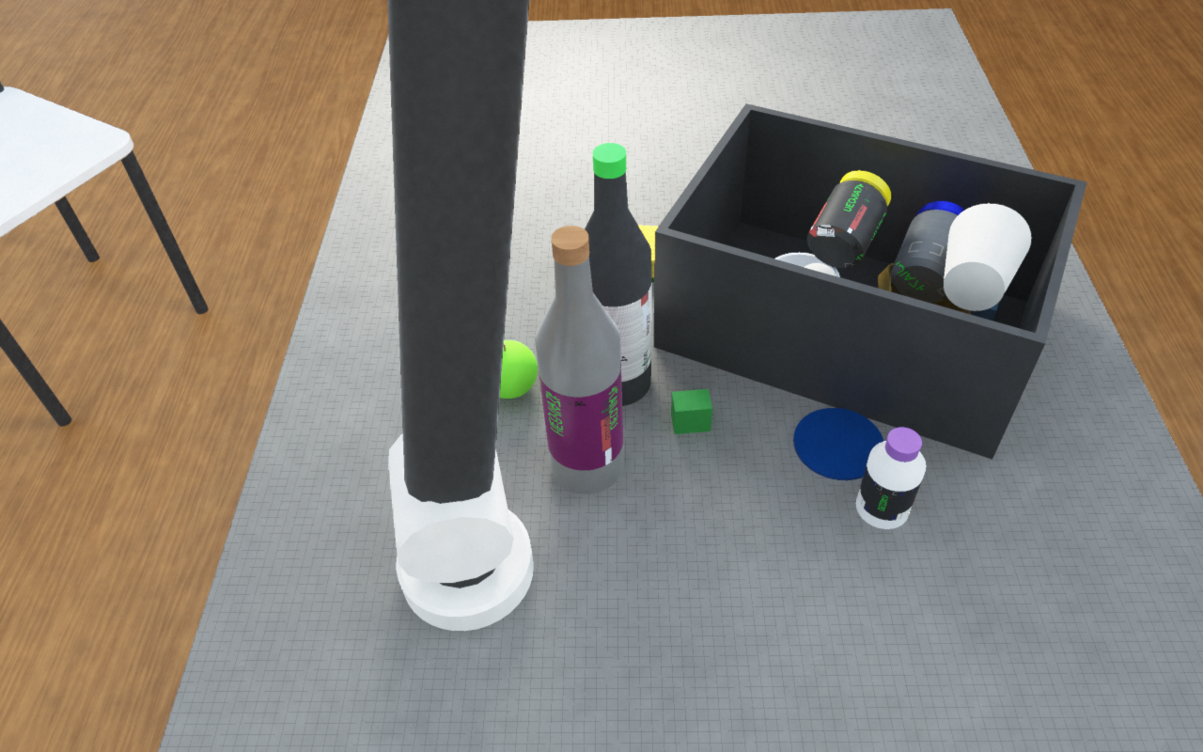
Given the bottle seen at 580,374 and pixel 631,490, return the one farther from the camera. pixel 631,490
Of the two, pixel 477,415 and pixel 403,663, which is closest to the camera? pixel 477,415
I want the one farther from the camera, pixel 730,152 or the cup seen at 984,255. pixel 730,152
